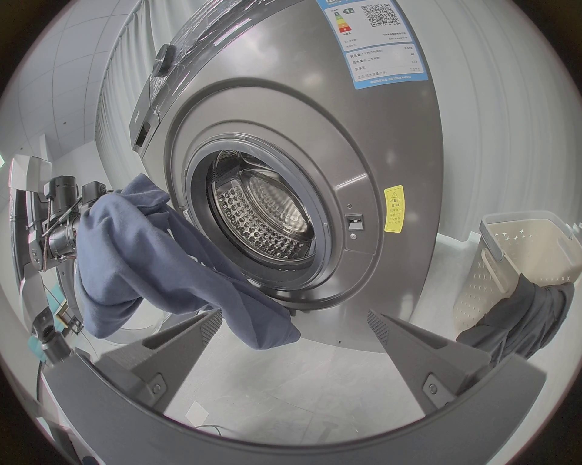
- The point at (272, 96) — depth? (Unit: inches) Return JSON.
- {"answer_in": 5.3}
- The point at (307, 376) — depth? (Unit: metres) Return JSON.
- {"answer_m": 0.385}
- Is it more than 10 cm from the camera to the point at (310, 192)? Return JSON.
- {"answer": true}
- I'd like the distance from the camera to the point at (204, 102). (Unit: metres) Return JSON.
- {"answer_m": 0.164}
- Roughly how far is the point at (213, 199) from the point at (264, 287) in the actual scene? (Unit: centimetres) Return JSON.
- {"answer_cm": 26.5}
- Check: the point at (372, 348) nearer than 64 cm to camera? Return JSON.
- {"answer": true}
